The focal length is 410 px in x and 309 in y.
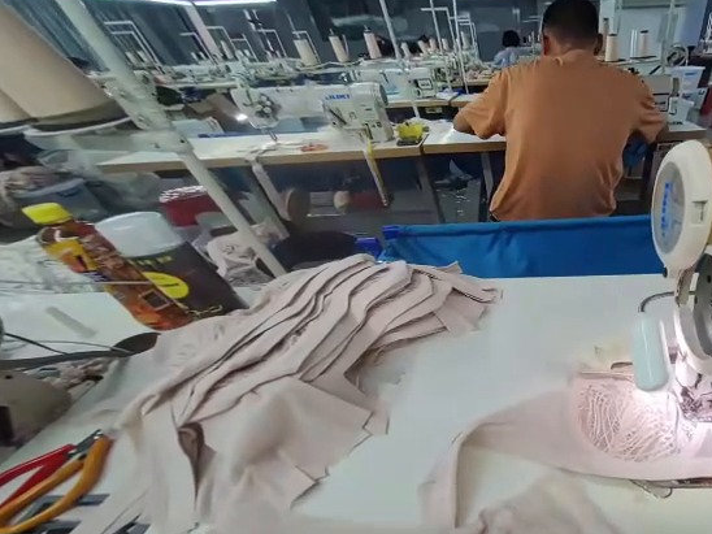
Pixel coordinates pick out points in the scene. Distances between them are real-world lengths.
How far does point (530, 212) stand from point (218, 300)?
0.910 meters

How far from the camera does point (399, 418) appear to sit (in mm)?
415

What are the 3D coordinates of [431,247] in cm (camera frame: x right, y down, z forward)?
(15.0, -5.9, 88.7)

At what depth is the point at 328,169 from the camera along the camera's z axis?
6.409 feet

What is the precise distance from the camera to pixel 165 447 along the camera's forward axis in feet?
1.481

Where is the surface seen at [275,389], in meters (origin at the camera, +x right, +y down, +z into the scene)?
(-0.072, 0.151, 0.425)

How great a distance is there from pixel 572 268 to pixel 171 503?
803 millimetres

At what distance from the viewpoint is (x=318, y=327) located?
1.570 feet

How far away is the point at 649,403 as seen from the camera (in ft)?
0.992

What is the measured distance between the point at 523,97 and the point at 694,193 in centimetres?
109.8

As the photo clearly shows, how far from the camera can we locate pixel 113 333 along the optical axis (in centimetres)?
78.4

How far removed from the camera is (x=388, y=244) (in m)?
0.907

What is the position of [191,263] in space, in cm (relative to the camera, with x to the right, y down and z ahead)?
(-17.9, 0.2, 63.3)

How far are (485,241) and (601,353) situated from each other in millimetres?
517

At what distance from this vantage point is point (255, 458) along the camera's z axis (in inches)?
16.29

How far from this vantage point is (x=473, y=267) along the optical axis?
0.898 m

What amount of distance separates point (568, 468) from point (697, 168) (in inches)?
12.81
